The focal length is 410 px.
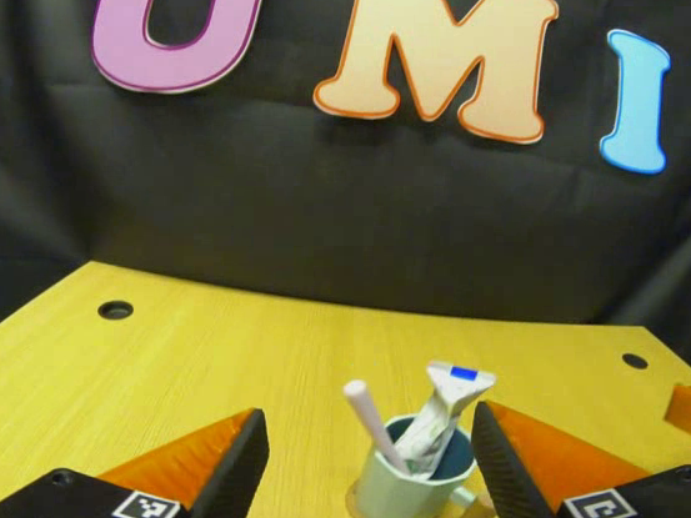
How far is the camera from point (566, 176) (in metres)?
0.56

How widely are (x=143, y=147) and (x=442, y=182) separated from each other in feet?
1.41

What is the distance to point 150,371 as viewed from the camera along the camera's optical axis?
0.39 metres

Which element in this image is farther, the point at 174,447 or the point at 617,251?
the point at 617,251

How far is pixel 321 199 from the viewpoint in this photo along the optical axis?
0.55 metres

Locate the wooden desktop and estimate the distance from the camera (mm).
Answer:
(173, 372), 399 mm

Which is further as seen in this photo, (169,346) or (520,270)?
(520,270)

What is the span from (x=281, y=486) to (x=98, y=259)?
49.3 cm

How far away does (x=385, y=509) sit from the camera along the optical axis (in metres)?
0.23

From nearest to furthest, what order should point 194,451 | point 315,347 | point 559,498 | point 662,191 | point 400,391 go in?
point 559,498, point 194,451, point 400,391, point 315,347, point 662,191

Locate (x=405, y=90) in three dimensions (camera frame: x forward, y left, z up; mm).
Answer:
(488, -78, 256)

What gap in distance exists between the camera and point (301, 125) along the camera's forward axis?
1.630ft

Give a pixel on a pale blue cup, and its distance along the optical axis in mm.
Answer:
(401, 496), 214 mm

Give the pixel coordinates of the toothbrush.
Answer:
(370, 418)

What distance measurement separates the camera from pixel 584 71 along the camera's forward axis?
0.48m

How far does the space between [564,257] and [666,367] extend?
0.31 metres

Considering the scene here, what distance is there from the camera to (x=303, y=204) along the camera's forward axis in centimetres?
55.2

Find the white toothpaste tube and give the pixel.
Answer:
[444, 407]

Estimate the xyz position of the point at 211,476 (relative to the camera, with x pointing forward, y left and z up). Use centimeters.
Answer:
(9.3, 3.9, -7.0)

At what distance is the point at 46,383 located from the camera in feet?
1.03

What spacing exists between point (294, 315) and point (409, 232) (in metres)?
0.22
